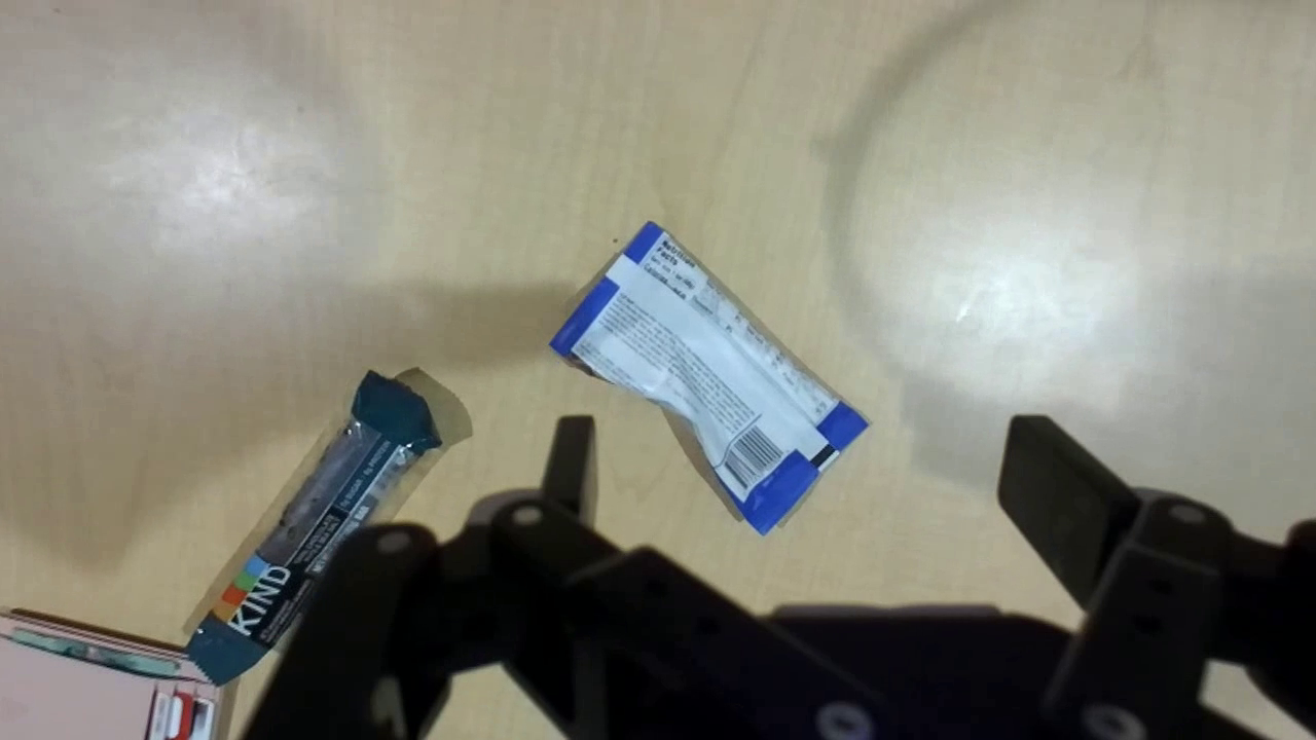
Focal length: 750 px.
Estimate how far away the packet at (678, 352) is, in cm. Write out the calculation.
Actual size ~ 13.8 cm
Opposite edges: (595, 277), (816, 478)
Apparent size = sqrt((816 - 595)**2 + (478 - 277)**2) = 299 px
Distance from the camera = focal length * actual size / apparent size = 750 * 13.8 / 299 = 34.6 cm
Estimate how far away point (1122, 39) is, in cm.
33.2
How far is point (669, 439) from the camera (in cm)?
35.9
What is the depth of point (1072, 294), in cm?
35.0
